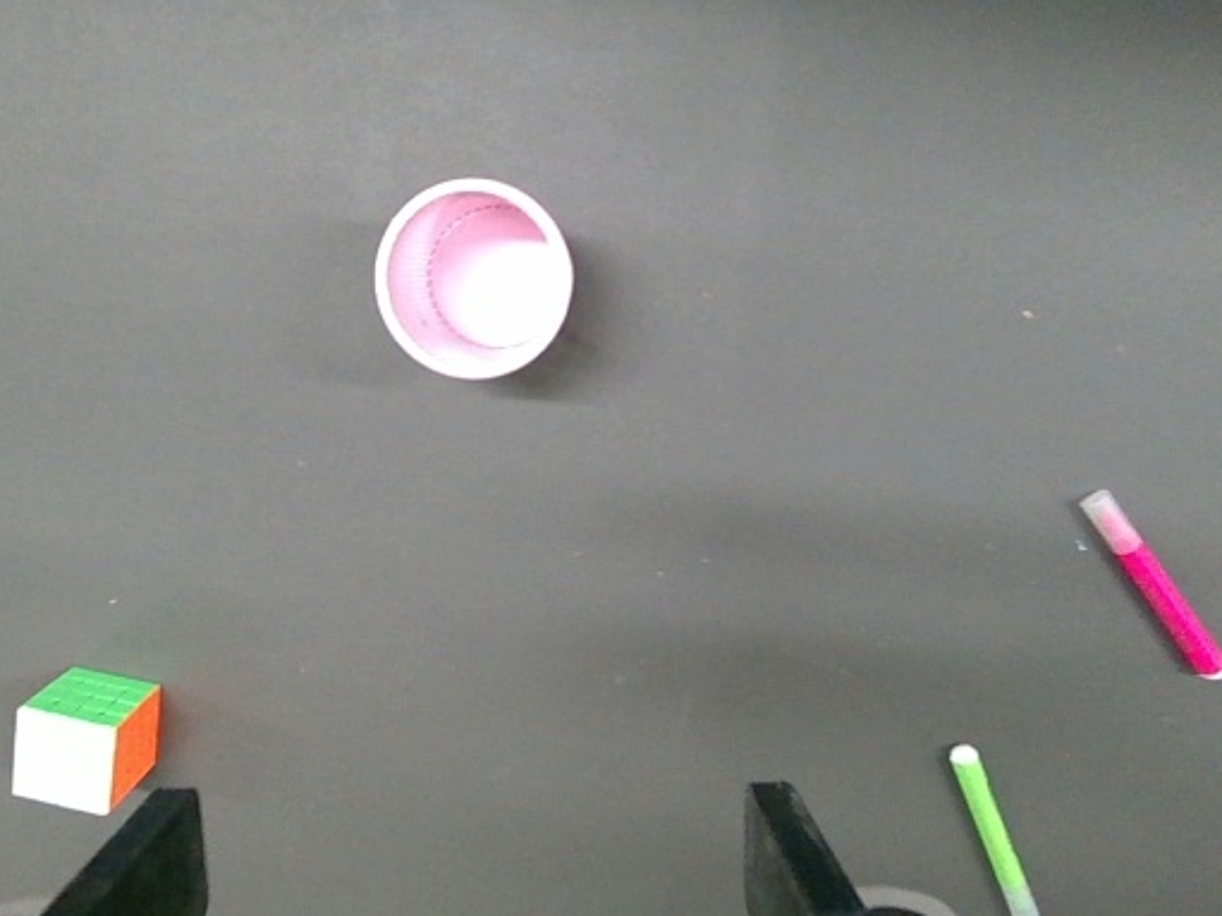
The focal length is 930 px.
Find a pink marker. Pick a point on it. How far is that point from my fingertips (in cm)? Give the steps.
Where the fingertips would meet: at (477, 846), depth ≈ 16.4 cm
Pink marker: at (1156, 587), depth ≈ 51.1 cm
Forward = object depth - fingertip depth = 51.1 - 16.4 = 34.7 cm
Right of the fingertips ≈ 35.5 cm
Down from the fingertips ≈ -1.1 cm
Straight-line distance = sqrt(forward^2 + right^2 + down^2) = sqrt(34.7^2 + 35.5^2 + (-1.1)^2) = 49.7 cm
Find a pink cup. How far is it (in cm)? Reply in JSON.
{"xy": [472, 276], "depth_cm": 50.8}
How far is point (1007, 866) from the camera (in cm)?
55.8
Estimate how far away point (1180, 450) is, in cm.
50.6
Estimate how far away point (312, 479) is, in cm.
55.2
